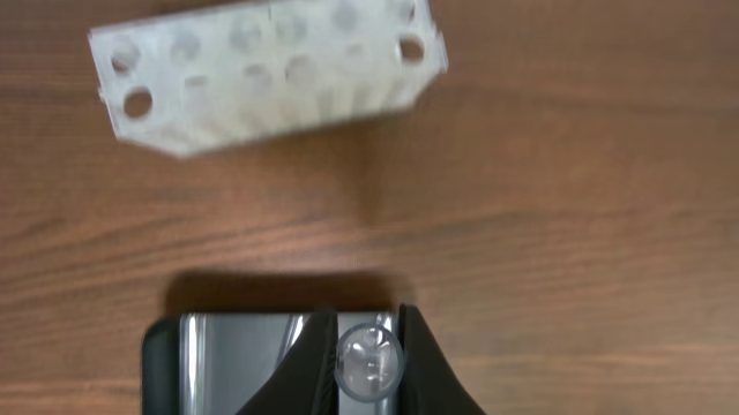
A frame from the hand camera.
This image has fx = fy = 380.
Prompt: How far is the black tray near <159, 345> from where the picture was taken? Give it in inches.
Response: 10.5 in

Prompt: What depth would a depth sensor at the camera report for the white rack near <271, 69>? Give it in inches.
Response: 8.1 in

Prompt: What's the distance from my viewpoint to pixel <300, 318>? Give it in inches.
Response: 11.3 in

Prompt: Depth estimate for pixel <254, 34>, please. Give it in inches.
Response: 7.9 in

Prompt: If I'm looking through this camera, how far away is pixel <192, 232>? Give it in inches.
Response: 11.2 in

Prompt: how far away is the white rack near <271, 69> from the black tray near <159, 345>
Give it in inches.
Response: 8.1 in

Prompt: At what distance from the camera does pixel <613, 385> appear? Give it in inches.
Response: 12.7 in

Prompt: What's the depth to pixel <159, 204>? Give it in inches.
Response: 11.1 in

